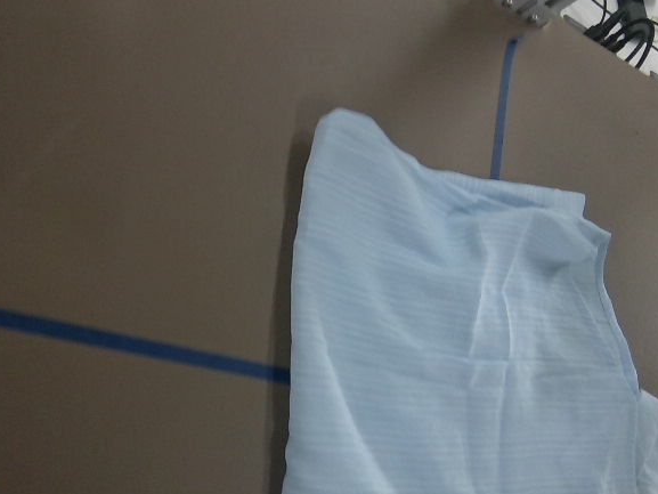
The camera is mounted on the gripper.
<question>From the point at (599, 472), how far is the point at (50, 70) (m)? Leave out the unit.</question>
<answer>0.511</answer>
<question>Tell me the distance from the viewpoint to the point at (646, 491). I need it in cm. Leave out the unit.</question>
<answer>47.5</answer>
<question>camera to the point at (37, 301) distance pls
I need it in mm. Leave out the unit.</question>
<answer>281</answer>
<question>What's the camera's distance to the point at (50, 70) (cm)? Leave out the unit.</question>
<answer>30.7</answer>
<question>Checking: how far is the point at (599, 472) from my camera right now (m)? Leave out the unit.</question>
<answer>0.451</answer>
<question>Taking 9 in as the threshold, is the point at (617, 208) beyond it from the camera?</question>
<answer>Yes.</answer>
